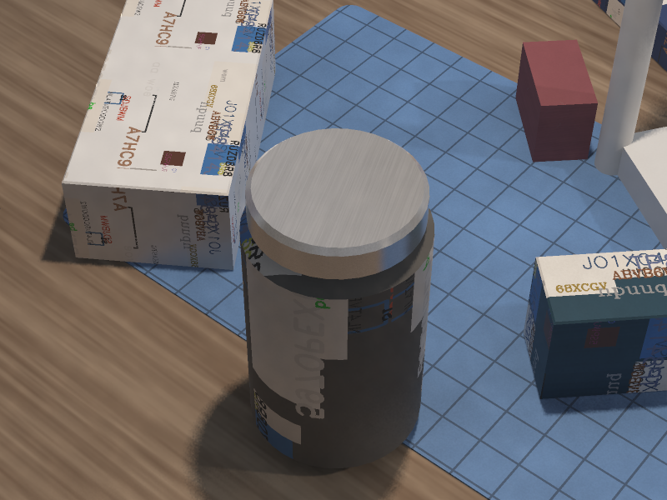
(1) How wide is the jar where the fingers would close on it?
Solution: Approximately 6.6cm
